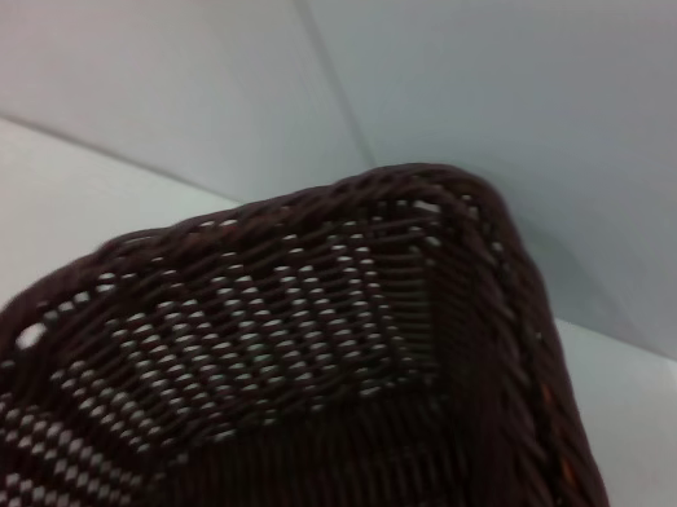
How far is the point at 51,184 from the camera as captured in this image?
56.0 cm

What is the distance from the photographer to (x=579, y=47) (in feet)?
0.735

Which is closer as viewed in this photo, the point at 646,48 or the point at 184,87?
the point at 646,48

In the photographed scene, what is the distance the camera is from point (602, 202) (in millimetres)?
272

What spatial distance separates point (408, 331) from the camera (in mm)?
361

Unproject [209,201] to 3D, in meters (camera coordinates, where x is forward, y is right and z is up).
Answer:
(0.484, -0.079, 0.032)

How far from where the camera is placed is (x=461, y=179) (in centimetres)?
29.3

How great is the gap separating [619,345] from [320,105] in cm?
17.0

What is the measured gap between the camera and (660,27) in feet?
0.669

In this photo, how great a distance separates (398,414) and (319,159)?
4.99 inches

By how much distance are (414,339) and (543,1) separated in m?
0.183

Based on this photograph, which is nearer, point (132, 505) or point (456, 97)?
point (456, 97)

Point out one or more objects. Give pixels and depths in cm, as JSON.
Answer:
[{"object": "basket", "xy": [342, 404], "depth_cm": 38.8}]

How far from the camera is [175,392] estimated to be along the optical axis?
383 millimetres

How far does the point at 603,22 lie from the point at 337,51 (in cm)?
10.8

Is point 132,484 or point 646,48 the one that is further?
point 132,484

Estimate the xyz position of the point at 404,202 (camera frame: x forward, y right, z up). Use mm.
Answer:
(309, 26, 20)

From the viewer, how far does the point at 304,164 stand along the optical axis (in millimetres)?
379
